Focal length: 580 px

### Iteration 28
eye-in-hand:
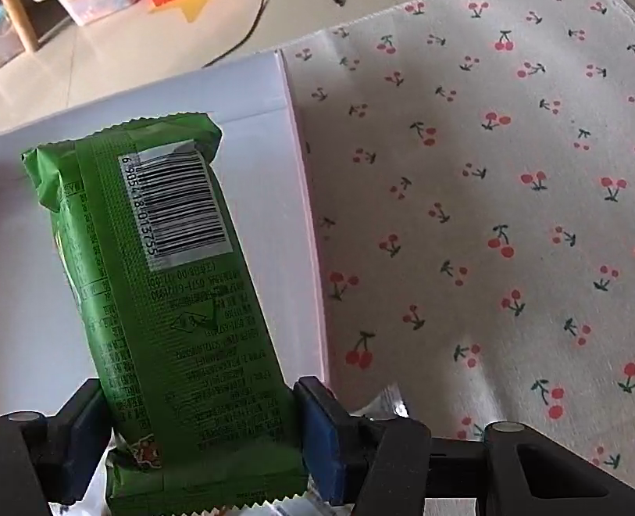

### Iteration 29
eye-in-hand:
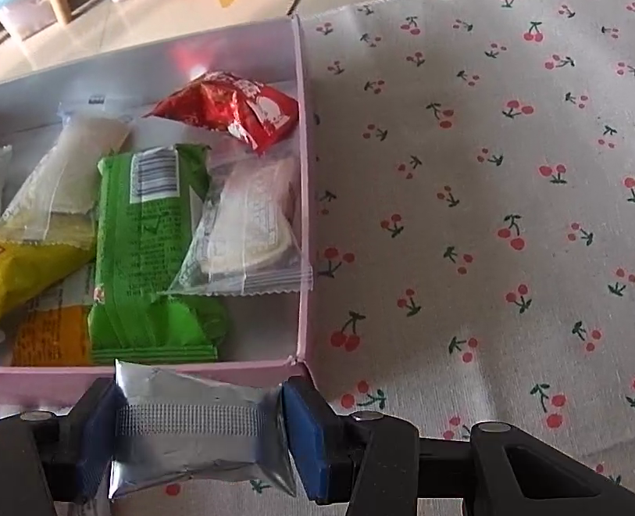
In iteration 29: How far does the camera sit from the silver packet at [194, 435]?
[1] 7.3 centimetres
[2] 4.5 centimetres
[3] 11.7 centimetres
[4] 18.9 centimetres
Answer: [3]
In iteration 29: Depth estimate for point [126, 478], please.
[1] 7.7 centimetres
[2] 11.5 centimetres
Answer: [2]
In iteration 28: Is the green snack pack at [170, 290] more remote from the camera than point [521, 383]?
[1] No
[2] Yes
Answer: [1]
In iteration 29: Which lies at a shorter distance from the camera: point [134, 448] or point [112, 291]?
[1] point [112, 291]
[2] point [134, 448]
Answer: [2]
